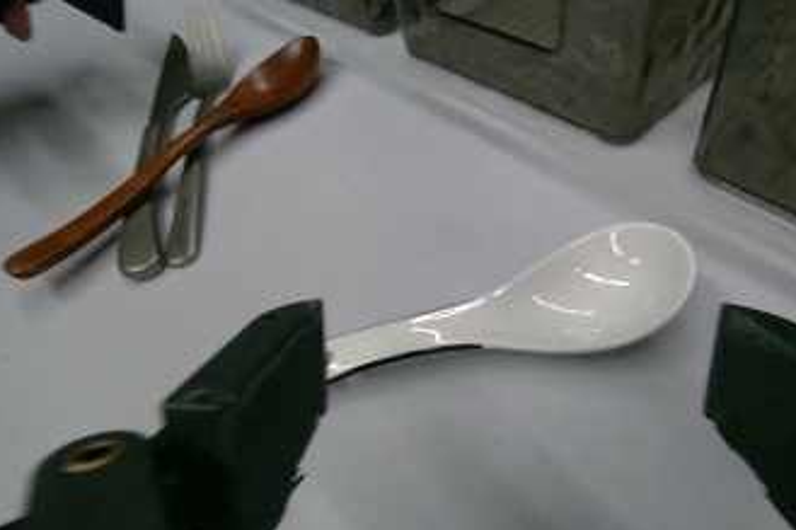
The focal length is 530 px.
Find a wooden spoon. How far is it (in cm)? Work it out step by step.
Position in the image: (281, 78)
Edge pixels: (17, 277), (317, 51)
Apparent size = sqrt((317 - 17)**2 + (277 - 51)**2) = 376 px
Physical size ~ 17.2 cm
Depth = focal length * physical size / apparent size = 530 * 17.2 / 376 = 24.2 cm
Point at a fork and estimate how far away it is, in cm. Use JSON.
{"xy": [209, 52], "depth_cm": 31.4}
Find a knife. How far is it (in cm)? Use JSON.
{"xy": [141, 260], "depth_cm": 21.2}
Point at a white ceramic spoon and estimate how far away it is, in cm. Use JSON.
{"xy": [606, 291], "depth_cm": 15.9}
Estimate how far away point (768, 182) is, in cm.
17.9
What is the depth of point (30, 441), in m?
0.174
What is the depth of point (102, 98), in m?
0.318
